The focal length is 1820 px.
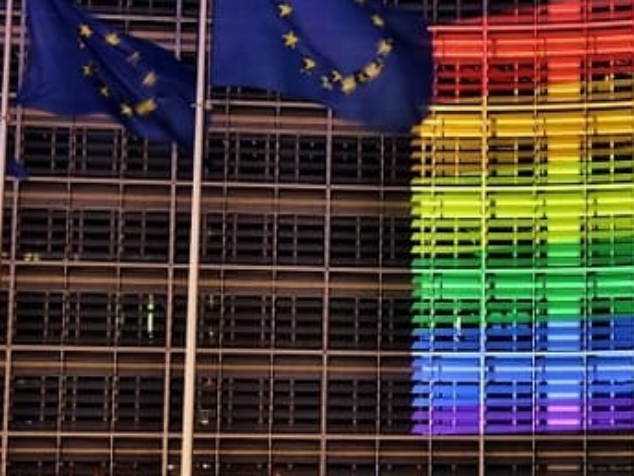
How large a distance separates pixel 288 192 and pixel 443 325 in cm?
608

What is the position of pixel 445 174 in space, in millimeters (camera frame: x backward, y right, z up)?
(-53440, 3762, 1875)

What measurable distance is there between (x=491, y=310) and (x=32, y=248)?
13530 millimetres

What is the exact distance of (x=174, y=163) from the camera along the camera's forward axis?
53.8m

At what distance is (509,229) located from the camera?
5282cm

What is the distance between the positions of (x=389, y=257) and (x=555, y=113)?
646 cm

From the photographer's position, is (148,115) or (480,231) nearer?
(148,115)

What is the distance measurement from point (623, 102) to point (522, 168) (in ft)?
11.6

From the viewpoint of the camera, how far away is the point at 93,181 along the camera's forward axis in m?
54.1

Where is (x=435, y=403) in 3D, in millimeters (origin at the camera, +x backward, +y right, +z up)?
(-52359, 3421, -4766)

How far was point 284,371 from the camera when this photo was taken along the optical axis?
53183mm

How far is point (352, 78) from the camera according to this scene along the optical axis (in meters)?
28.5

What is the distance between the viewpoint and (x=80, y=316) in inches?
2112

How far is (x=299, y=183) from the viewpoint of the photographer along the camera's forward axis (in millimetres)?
53981

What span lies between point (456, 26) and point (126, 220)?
11.3 meters

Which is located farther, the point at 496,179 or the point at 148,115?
the point at 496,179

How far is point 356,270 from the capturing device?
2097 inches

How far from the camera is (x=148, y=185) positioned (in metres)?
54.0

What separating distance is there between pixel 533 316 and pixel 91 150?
1388cm

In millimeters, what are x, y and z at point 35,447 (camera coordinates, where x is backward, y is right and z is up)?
(-53147, -8040, -6021)
